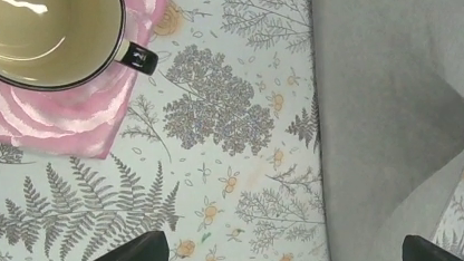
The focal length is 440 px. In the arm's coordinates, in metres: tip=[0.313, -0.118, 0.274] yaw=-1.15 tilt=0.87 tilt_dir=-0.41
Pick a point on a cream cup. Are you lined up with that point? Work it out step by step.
Cream cup: at (28, 1)
Where the gripper would land if lowered vertically: (72, 131)
Gap right in the picture ≈ -0.015 m
Gap up in the picture ≈ 0.087 m
Picture right, in the arm's axes = (cos(yaw), sin(yaw)) = (cos(-1.15), sin(-1.15)) = (0.408, -0.913)
Picture up, in the arm's axes = (-sin(yaw), cos(yaw)) = (0.913, 0.408)
Move = gap right × picture right + gap up × picture up = -0.015 × (0.408, -0.913) + 0.087 × (0.913, 0.408) = (0.073, 0.049) m
New position = tip + move = (0.313, -0.118) + (0.073, 0.049) = (0.386, -0.069) m
Length of the move = √(0.073² + 0.049²) = 0.088 m
Lined up (within 0.02 m)? 0.088 ≥ 0.02, so no
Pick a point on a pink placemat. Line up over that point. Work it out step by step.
Pink placemat: at (61, 113)
Where the gripper would land if lowered vertically: (72, 131)
Gap right in the picture ≈ -0.005 m
Gap up in the picture ≈ 0.013 m
Picture right, in the arm's axes = (cos(yaw), sin(yaw)) = (cos(-1.15), sin(-1.15)) = (0.408, -0.913)
Picture up, in the arm's axes = (-sin(yaw), cos(yaw)) = (0.913, 0.408)
Move = gap right × picture right + gap up × picture up = -0.005 × (0.408, -0.913) + 0.013 × (0.913, 0.408) = (0.010, 0.010) m
New position = tip + move = (0.313, -0.118) + (0.010, 0.010) = (0.323, -0.108) m
Length of the move = √(0.010² + 0.010²) = 0.014 m
Lined up to begin with (within 0.02 m)? 0.014 < 0.02, so yes
